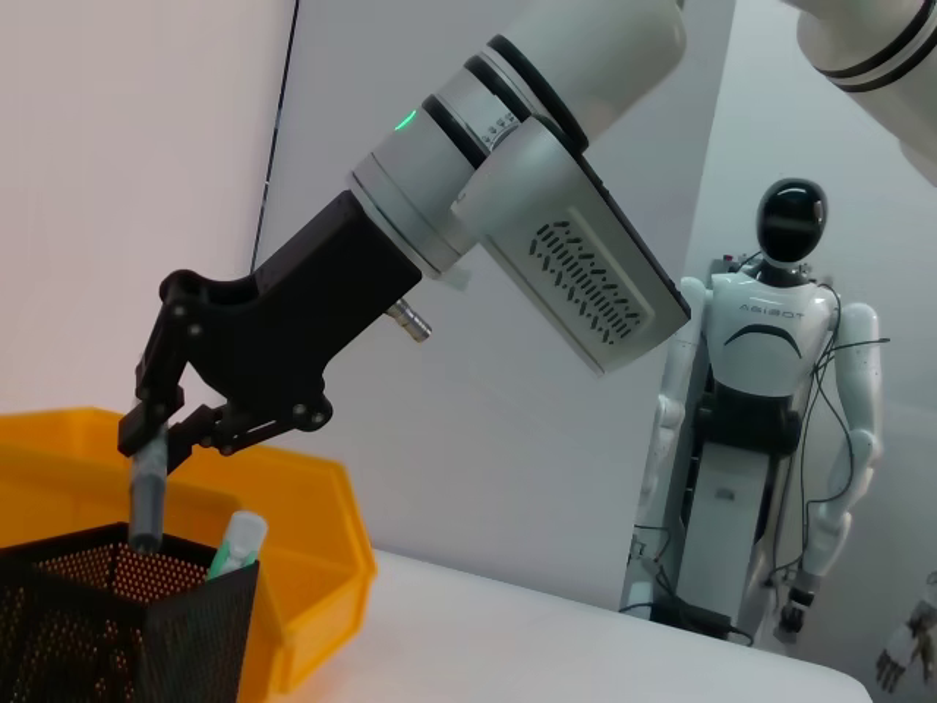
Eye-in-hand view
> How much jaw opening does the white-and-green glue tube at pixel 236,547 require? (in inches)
0.6
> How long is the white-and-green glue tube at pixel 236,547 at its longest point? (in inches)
1.0
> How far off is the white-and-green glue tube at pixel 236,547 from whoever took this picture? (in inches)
14.0
